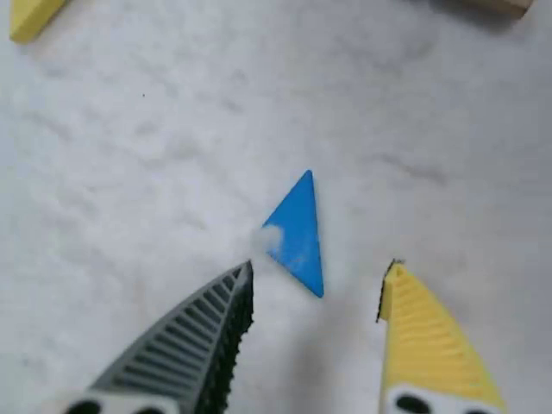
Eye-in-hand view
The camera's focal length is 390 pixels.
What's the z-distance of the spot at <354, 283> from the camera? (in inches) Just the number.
5.6
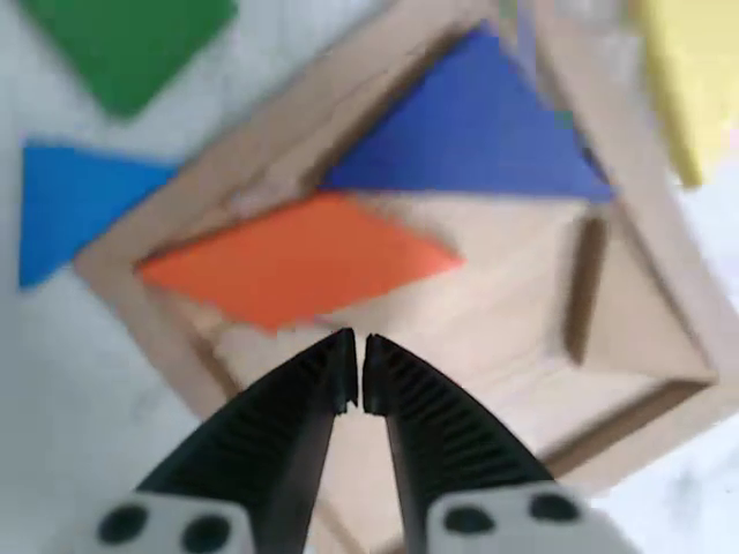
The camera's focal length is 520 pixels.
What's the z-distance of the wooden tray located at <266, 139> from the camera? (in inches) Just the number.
4.6
